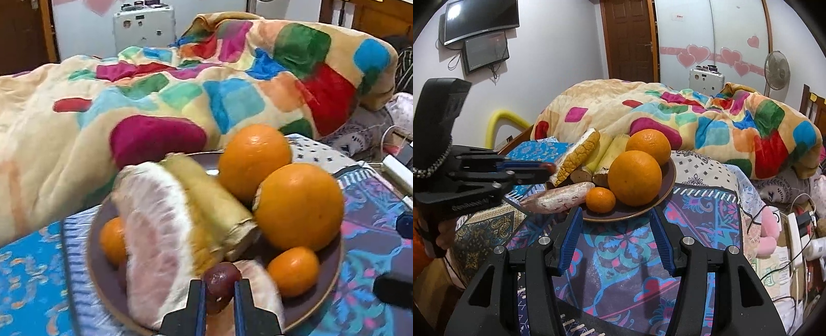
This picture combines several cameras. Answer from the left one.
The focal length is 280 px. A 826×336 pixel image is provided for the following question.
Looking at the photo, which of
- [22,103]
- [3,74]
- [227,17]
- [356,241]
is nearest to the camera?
[356,241]

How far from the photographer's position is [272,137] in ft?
0.698

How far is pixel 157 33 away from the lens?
1.500 m

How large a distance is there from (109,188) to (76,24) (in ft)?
5.618

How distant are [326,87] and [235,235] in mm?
521

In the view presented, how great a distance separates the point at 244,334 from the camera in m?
0.076

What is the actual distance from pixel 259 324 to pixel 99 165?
35.4 centimetres

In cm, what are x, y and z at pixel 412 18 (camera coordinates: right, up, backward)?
(92.1, 75.8, -90.3)

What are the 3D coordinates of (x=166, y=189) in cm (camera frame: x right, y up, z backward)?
(-2.3, -1.2, -16.3)

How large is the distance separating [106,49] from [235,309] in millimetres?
2009

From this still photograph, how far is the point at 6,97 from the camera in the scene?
56.6 centimetres

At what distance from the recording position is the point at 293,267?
150 mm

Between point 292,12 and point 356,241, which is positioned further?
point 292,12

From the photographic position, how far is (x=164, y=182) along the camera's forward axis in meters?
0.168

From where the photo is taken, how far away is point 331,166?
11.29 inches

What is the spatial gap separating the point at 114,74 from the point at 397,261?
2.745ft

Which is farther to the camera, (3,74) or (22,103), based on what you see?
(3,74)

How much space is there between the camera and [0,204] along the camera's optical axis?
1.141ft

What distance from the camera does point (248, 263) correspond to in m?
0.157

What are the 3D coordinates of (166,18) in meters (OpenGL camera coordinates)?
(-0.240, 0.882, -1.465)

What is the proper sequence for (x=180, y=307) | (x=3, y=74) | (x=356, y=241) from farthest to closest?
1. (x=3, y=74)
2. (x=356, y=241)
3. (x=180, y=307)

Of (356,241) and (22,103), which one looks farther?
(22,103)

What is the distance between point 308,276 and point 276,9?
2071 millimetres
